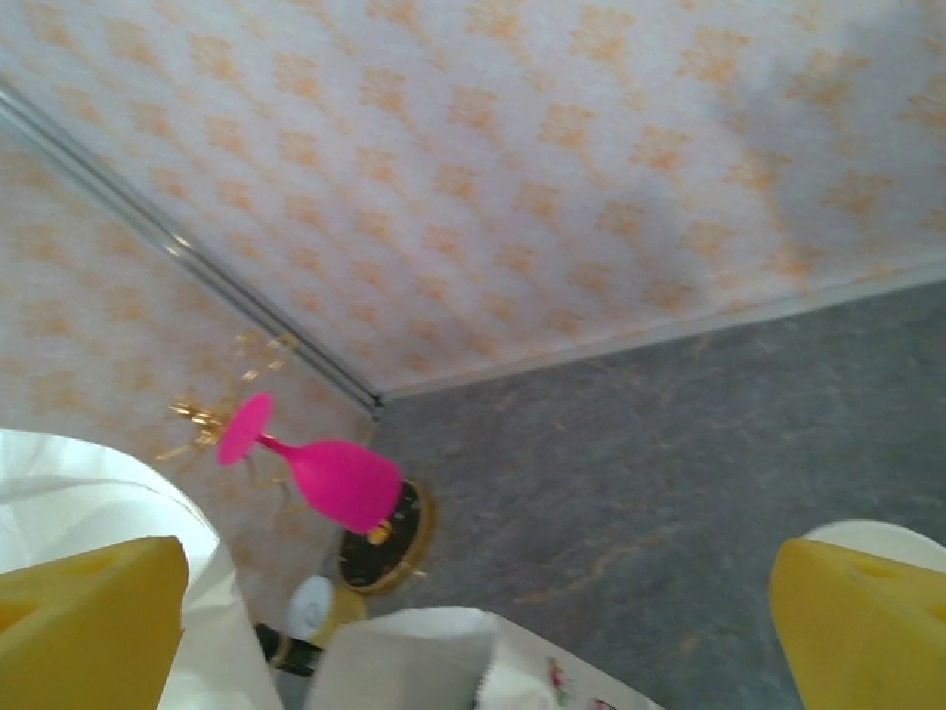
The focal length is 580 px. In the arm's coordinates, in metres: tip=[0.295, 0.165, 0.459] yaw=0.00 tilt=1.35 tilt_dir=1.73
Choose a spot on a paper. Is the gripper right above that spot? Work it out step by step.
Paper: pixel (77, 496)
Going straight down, the gripper lands: below the picture
Gap right in the picture ≈ -0.161 m
Gap up in the picture ≈ 0.069 m
Picture right, in the arm's axes = (cos(yaw), sin(yaw)) = (cos(0.00), sin(0.00)) = (1.000, 0.000)
Picture up, in the arm's axes = (-sin(yaw), cos(yaw)) = (0.000, 1.000)
Move = gap right × picture right + gap up × picture up = -0.161 × (1.000, 0.000) + 0.069 × (0.000, 1.000) = (-0.161, 0.069) m
Goal = tip + move = (0.295, 0.165) + (-0.161, 0.069) = (0.134, 0.234) m
Distance to move = √((-0.161)² + 0.069²) = 0.175 m
Lined up (within 0.02 m)? 0.175 ≥ 0.02, so no
